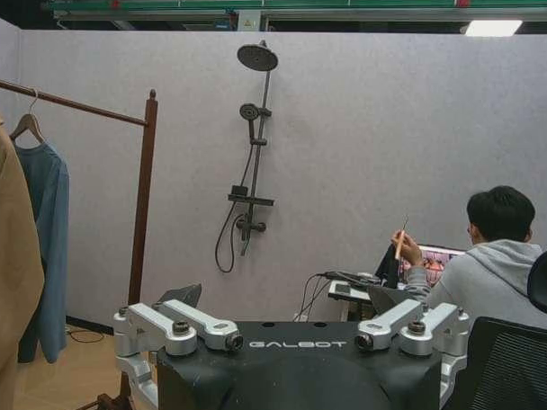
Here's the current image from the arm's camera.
[request] For this image, is the teal cloth seen at (54, 235) less than 60 centimetres away from the camera?
[reply] No
[request] Let me know the depth of the spot at (480, 106). Roughly is fine. Say it as you would aloud.
[reply] One hundred eighty-six centimetres
[request] what is distance of the spot at (6, 40) to the camera
Roughly is fine. Say it as you would aloud.
[reply] Two hundred thirty-five centimetres
[request] Quick one: depth of the spot at (218, 255)? Roughly is fine. Say it as you would aloud.
[reply] Two hundred twenty-two centimetres
